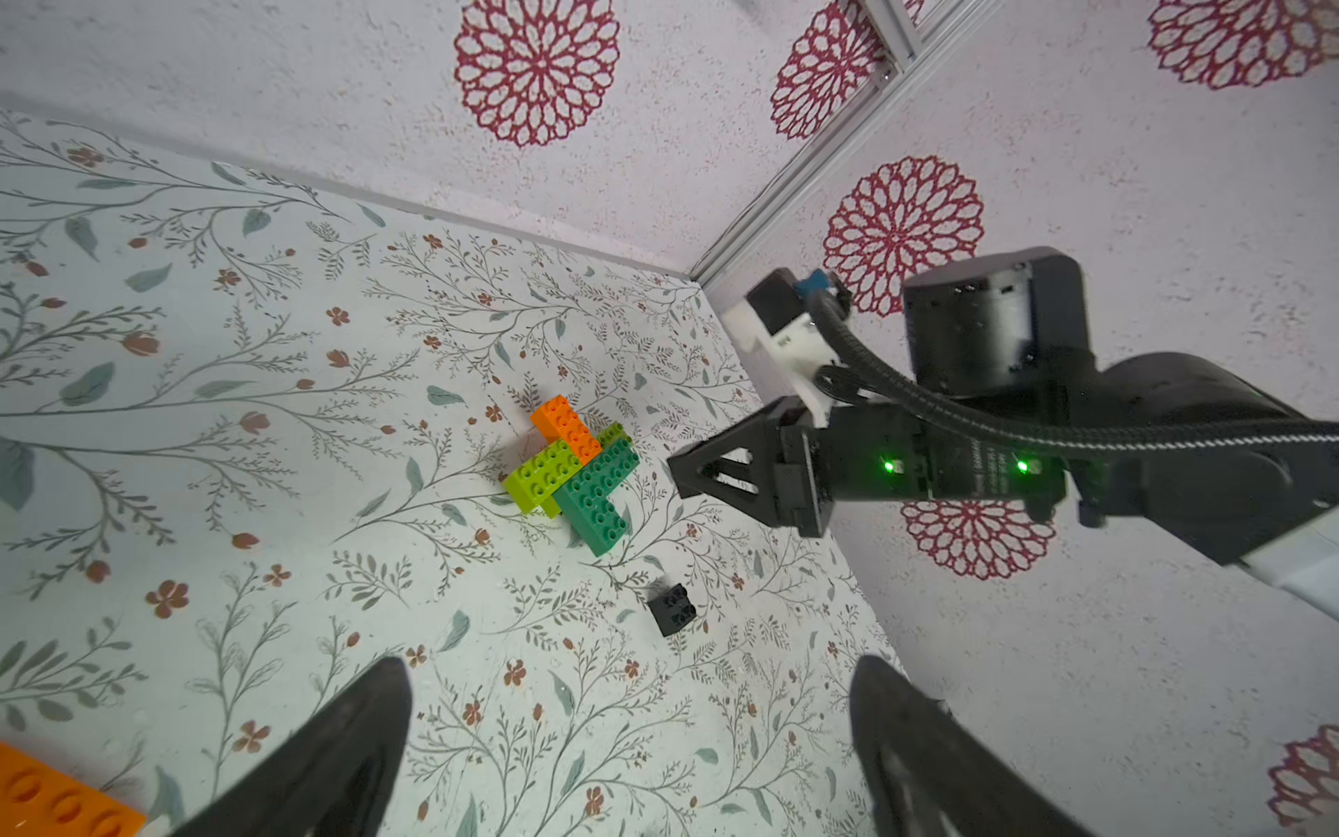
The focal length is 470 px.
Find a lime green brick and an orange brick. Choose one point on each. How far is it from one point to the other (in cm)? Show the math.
Lime green brick: pixel (555, 463), depth ≈ 39.6 cm
Orange brick: pixel (555, 416), depth ≈ 42.1 cm
Offset across the image ≈ 3.7 cm
Depth offset = 42.1 − 39.6 = 2.5 cm
Distance = √(offset across the image² + depth offset²) = √(3.7² + 2.5²) = 4.5 cm
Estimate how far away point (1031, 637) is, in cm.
60.7
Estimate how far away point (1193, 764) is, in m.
0.51
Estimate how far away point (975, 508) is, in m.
0.64
